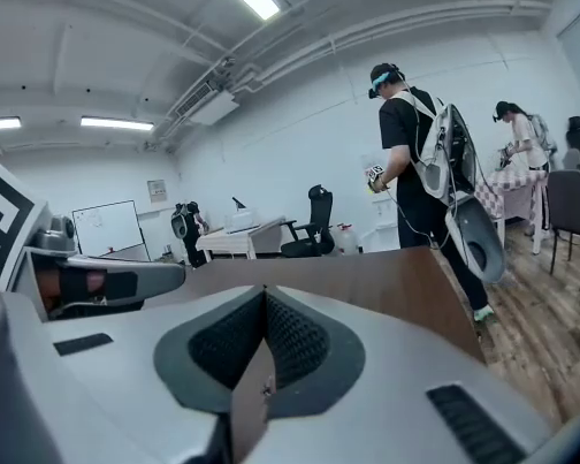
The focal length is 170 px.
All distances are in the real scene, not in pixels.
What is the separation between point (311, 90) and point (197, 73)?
1.925 metres

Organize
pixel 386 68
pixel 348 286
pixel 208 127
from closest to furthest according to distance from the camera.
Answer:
pixel 348 286 < pixel 386 68 < pixel 208 127

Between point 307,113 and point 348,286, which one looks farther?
point 307,113

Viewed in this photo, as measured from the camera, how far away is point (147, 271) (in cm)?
11.7

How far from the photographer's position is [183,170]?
370.9 cm

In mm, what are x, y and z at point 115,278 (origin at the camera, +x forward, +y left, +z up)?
(94, 128, -41)

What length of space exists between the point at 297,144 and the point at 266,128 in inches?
25.72

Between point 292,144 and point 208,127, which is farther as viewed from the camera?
point 208,127

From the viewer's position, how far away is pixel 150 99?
6.451 ft

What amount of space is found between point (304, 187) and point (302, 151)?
0.533 m

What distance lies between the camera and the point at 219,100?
83.06 inches

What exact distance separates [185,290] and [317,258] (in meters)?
0.630

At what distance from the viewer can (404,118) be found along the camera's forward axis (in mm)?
679

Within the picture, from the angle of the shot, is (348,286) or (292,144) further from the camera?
(292,144)

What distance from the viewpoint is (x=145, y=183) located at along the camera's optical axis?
3176mm

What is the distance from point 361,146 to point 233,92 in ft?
6.803

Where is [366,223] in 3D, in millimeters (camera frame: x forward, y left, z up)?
(2252, -1014, 88)

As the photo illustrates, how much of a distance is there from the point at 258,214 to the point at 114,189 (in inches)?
129.12

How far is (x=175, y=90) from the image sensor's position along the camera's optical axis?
6.716 ft

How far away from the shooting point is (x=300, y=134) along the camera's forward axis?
2321 millimetres

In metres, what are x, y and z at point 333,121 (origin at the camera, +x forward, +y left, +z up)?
(2.090, -0.634, 1.492)

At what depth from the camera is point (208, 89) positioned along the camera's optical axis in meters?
1.834

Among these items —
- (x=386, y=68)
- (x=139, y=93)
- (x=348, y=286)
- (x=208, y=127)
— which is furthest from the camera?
(x=208, y=127)
